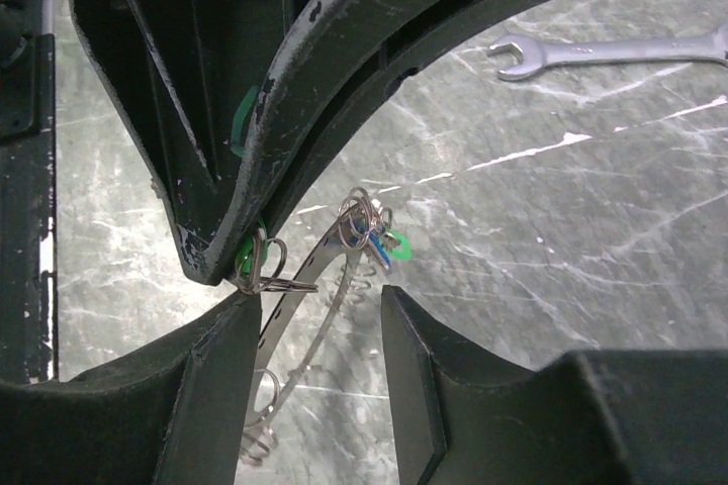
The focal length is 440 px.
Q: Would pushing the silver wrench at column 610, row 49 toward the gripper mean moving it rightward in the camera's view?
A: no
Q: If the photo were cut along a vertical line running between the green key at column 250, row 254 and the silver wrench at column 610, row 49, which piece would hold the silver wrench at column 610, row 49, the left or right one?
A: right
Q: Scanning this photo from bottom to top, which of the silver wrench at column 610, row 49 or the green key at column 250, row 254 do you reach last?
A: the silver wrench
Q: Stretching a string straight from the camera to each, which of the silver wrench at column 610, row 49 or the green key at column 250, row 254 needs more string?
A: the silver wrench
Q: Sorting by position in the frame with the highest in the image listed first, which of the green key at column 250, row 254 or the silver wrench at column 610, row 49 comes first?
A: the silver wrench
